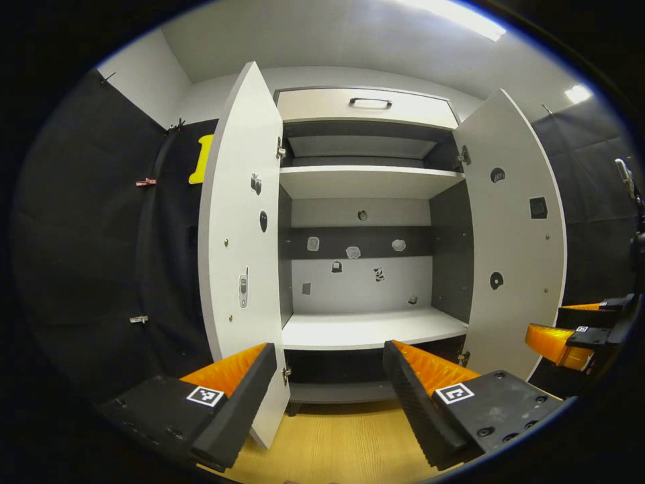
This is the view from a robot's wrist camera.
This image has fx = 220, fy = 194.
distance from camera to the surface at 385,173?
0.483 m
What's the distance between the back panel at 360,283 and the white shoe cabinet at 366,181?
0.387 m
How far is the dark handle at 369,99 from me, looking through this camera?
0.458 m
